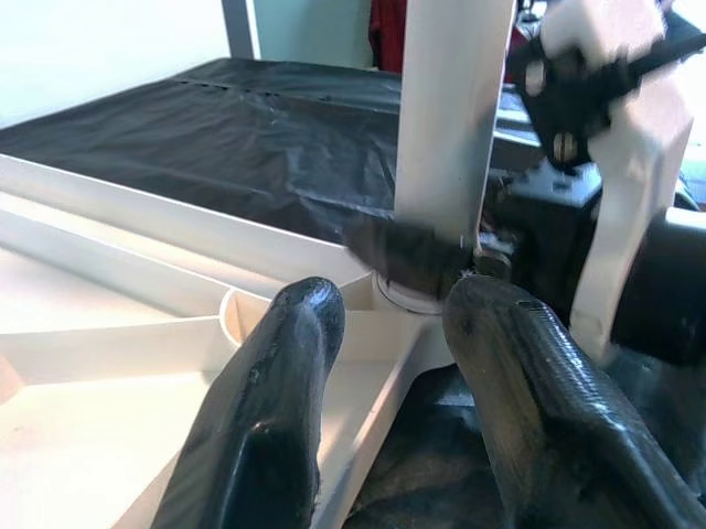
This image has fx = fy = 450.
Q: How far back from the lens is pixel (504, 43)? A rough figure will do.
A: 140 millimetres
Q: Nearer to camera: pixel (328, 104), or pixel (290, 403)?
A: pixel (290, 403)
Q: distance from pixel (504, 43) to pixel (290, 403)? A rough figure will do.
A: 132 millimetres
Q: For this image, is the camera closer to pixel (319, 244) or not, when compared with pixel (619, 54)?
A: no
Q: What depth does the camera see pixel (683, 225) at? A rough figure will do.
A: 126 millimetres
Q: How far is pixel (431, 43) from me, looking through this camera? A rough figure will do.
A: 144 millimetres
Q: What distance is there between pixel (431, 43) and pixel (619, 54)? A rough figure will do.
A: 55 millimetres
